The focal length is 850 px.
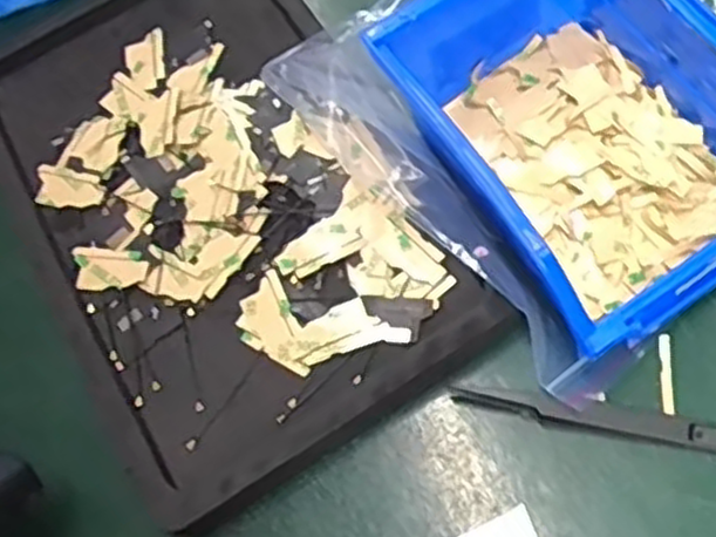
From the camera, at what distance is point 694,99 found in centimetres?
33.4

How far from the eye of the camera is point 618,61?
0.353 metres

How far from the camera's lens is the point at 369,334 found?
0.336 metres

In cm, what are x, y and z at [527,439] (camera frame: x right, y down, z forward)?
(6.4, 6.4, 31.9)

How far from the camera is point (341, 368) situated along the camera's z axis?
1.090 feet

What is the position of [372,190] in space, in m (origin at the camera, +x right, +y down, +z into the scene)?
(0.006, -0.033, 0.356)

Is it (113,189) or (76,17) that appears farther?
(76,17)

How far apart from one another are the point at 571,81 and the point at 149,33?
217 millimetres

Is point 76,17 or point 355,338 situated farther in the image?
point 76,17

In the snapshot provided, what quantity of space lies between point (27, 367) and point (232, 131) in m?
0.138

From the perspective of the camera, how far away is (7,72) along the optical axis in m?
0.448

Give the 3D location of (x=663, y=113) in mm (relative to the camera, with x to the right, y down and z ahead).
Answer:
(123, -62, 333)

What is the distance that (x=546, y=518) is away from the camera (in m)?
0.305

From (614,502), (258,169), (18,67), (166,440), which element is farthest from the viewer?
(18,67)

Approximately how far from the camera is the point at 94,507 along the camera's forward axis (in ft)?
1.175

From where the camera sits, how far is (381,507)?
32.1 cm

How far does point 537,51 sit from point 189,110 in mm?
162

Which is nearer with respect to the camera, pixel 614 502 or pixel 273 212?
pixel 614 502

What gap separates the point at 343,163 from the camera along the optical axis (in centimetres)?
36.4

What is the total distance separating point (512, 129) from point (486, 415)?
11.7 cm

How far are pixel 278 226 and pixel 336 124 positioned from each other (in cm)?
5.2

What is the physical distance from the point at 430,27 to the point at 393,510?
7.31 inches

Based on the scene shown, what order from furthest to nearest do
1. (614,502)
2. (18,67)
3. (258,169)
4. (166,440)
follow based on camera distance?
(18,67) > (258,169) > (166,440) > (614,502)
